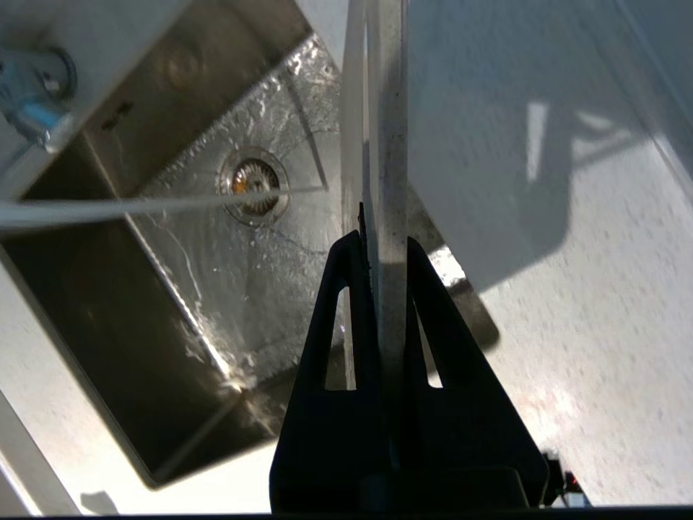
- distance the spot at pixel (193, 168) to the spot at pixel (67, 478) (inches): 19
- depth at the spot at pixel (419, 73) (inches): 16
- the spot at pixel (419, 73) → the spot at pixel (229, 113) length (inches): 14
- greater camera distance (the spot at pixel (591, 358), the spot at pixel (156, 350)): spot at pixel (156, 350)
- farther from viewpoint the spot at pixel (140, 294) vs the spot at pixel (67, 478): spot at pixel (140, 294)
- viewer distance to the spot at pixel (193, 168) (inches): 28
